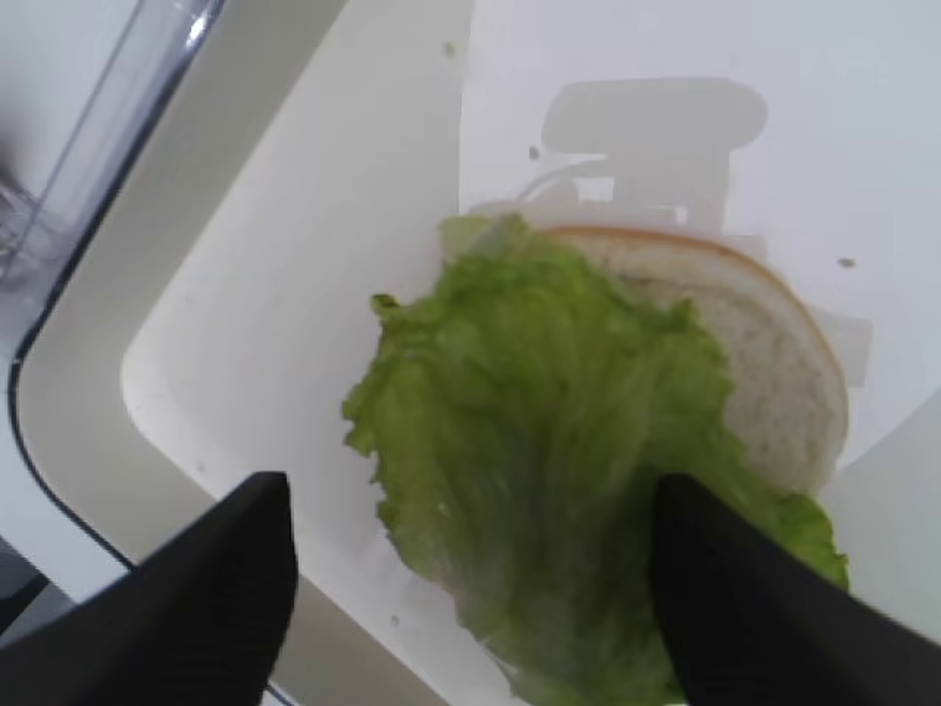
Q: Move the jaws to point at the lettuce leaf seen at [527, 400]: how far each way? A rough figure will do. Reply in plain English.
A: Translate 1 cm right and 2 cm up.
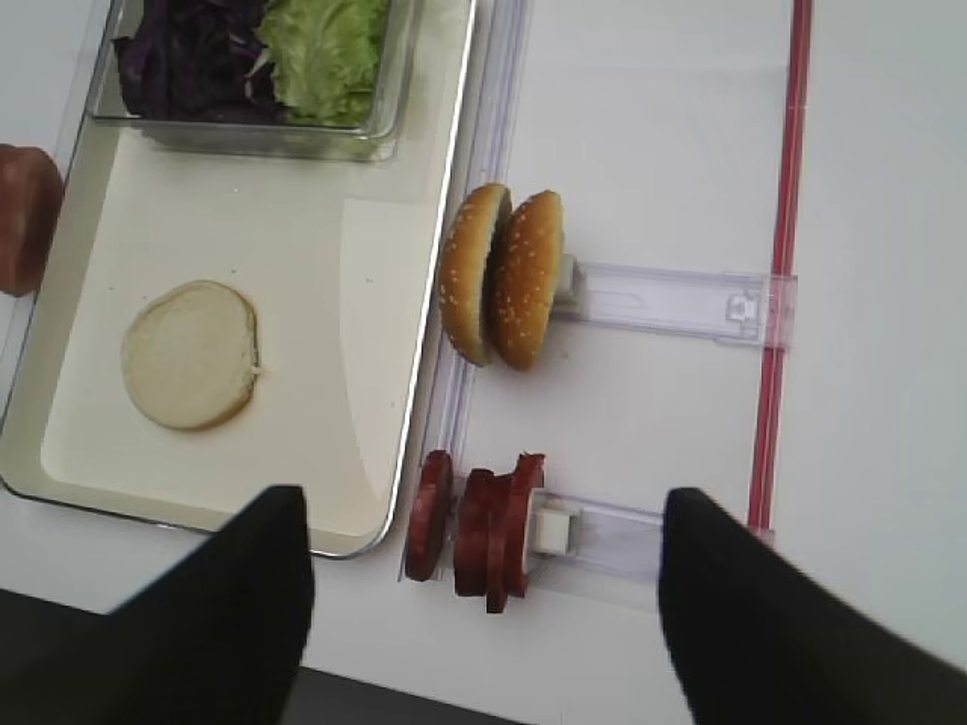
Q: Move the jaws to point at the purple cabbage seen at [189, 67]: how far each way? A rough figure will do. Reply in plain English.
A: Translate 18 cm left and 6 cm up.
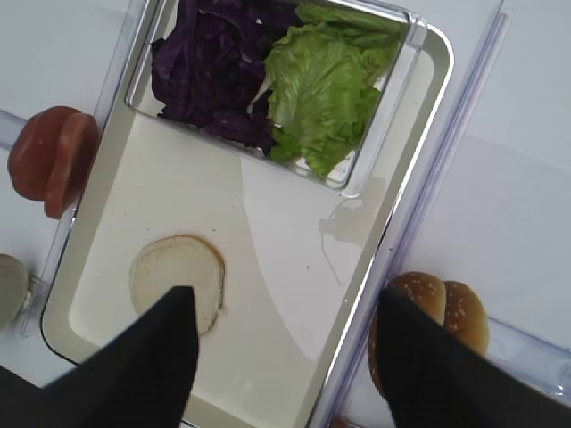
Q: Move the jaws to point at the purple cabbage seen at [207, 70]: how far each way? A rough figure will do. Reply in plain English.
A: Translate 6 cm left and 4 cm up.
